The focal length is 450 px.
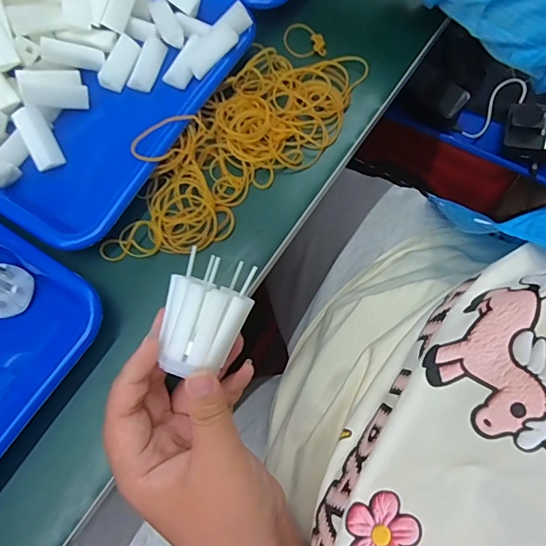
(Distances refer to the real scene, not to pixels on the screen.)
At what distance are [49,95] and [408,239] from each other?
1.194ft

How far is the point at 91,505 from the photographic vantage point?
1.001 ft

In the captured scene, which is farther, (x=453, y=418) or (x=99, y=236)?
(x=99, y=236)

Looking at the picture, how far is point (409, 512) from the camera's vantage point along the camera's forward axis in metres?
0.20

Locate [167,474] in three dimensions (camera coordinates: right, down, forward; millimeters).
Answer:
(-60, 115, 258)

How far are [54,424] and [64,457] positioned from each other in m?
0.02

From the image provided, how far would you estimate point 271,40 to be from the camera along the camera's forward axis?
41.0cm

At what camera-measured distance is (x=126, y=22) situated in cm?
37.5

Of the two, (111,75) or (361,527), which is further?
(111,75)

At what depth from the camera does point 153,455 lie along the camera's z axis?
10.13 inches

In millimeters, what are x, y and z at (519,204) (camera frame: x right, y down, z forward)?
(390, -108, 687)

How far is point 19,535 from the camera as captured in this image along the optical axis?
0.998 feet

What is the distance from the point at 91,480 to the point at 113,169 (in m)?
0.23

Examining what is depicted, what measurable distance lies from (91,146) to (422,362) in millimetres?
306

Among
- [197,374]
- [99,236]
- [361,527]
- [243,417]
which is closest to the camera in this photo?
[361,527]

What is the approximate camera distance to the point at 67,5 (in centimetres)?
35.3

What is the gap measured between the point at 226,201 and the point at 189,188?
0.03 meters

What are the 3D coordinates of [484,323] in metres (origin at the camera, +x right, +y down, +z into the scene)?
(0.105, 0.025, 0.216)

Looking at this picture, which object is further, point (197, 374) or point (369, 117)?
point (369, 117)

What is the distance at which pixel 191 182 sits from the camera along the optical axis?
0.35 m

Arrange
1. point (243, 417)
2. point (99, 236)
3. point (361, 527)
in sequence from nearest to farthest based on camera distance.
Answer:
point (361, 527), point (99, 236), point (243, 417)

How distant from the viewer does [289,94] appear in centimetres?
37.0

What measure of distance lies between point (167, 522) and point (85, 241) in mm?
192
